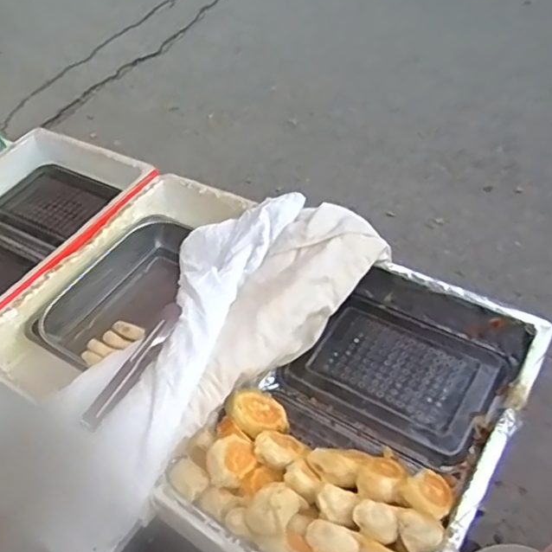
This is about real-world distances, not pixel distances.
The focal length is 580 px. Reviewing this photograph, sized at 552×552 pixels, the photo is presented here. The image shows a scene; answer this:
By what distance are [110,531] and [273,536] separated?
244mm

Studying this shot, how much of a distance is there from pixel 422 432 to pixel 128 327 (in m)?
0.520

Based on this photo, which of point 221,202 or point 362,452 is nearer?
point 362,452

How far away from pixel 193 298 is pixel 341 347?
0.948ft

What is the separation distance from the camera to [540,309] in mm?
2062

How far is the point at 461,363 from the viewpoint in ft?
3.320

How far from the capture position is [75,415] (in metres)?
0.792

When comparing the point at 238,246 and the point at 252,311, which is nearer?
the point at 252,311

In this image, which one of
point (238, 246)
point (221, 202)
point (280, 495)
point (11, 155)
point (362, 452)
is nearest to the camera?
point (280, 495)

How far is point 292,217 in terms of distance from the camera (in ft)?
3.645

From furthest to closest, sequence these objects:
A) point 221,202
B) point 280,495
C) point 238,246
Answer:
point 221,202 → point 238,246 → point 280,495

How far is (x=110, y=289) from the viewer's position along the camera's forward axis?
1.177 metres

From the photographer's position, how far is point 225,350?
0.882 m

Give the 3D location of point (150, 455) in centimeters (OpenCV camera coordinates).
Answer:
(-17.4, 24.8, 77.1)

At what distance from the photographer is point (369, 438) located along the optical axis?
936 millimetres

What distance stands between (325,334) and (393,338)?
0.121m

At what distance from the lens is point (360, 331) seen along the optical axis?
107.9 cm

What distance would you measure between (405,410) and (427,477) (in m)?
0.139

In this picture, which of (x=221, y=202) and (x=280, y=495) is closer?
(x=280, y=495)

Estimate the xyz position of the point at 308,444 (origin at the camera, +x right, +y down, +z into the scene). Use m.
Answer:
(0.051, 0.269, 0.915)

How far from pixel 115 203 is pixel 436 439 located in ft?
2.572

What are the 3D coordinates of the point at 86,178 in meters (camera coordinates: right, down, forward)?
(-0.480, -0.245, 1.436)

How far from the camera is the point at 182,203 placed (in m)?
1.286
